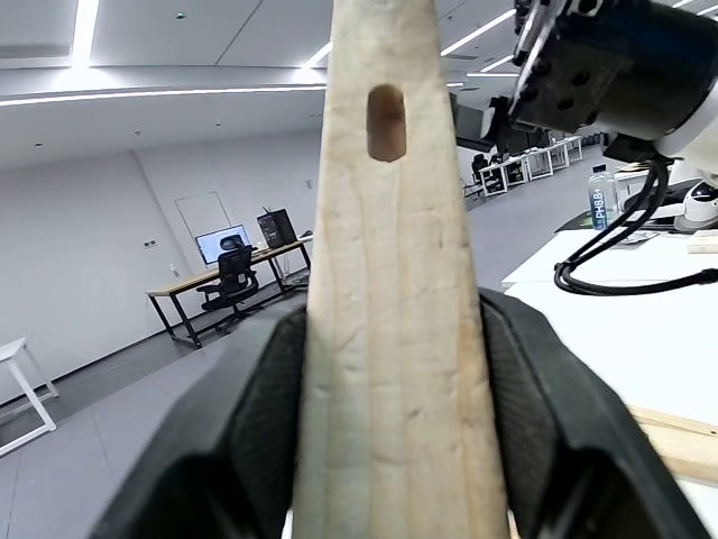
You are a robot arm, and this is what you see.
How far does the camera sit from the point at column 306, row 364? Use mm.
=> About 75 mm from the camera.
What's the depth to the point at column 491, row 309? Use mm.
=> Its depth is about 74 mm.
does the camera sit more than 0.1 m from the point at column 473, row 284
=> no
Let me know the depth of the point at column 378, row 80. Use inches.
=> Maybe 3.7 in.
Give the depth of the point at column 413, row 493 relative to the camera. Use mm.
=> Somewhere near 64 mm.
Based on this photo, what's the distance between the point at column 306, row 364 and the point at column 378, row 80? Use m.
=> I get 0.079 m.
